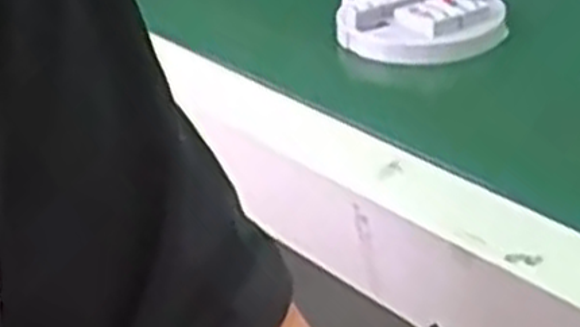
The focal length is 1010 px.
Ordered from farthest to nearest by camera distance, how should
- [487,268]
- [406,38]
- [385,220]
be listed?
[406,38], [385,220], [487,268]

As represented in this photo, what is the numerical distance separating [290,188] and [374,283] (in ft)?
0.209

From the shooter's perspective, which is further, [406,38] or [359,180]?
[406,38]

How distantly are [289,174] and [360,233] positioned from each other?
5.3 centimetres

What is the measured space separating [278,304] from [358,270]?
0.589ft

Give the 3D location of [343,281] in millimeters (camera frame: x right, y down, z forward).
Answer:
(26, 58, 491)

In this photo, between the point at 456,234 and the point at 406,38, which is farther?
the point at 406,38

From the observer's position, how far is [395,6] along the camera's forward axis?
2.004 feet

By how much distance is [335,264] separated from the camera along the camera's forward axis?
1.605 ft

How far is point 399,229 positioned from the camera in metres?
0.439

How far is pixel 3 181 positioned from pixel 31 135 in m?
0.012

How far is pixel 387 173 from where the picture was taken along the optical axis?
1.514ft

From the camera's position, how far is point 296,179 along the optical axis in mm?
490

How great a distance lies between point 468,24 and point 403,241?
181 mm

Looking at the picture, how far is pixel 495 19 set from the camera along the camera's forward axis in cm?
56.7

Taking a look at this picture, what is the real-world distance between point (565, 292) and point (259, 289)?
136 millimetres

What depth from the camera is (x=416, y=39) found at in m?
0.587

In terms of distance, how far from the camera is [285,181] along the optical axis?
0.498m

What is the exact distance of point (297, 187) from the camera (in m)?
0.491

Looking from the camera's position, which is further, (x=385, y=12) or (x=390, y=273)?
(x=385, y=12)

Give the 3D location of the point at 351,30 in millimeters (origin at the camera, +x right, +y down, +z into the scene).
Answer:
(36, -79, 596)

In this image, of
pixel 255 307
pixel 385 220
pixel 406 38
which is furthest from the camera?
pixel 406 38

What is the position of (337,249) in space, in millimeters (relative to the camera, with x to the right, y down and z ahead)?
(23, 41, 483)
